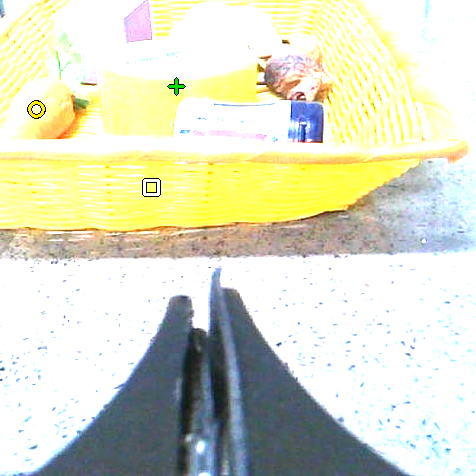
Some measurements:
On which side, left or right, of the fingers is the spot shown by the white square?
Left, that's it.
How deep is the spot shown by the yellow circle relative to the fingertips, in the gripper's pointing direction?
The spot shown by the yellow circle: 27.1 cm.
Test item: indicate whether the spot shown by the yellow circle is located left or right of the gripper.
Left.
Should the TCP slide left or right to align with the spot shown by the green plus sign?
Going by the photo, left.
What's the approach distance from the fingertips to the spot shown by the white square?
About 14.8 cm, forward only.
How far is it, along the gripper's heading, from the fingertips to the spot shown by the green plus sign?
25.4 cm along the approach axis.
